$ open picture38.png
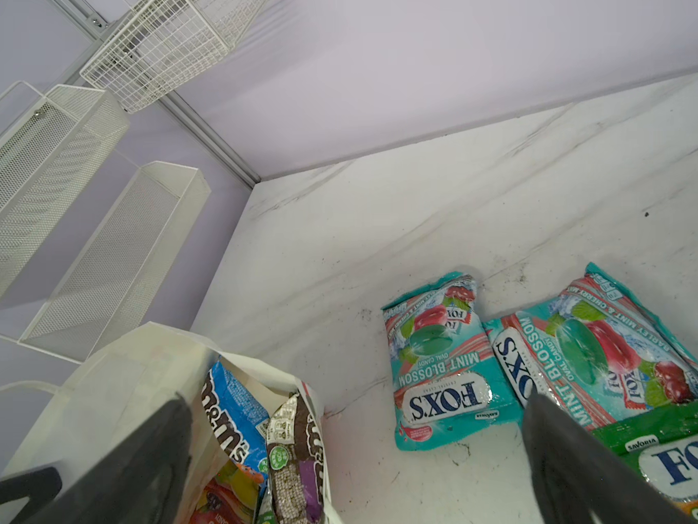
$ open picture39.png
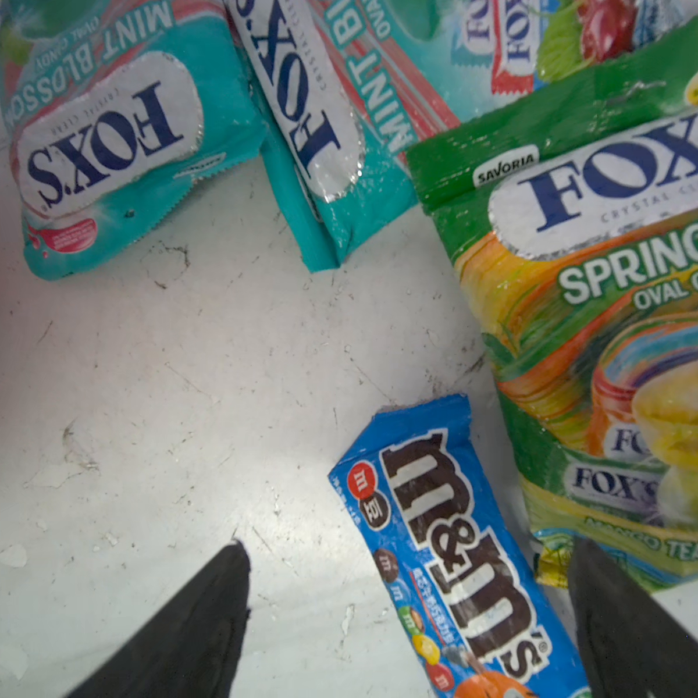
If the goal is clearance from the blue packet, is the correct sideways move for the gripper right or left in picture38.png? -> Right
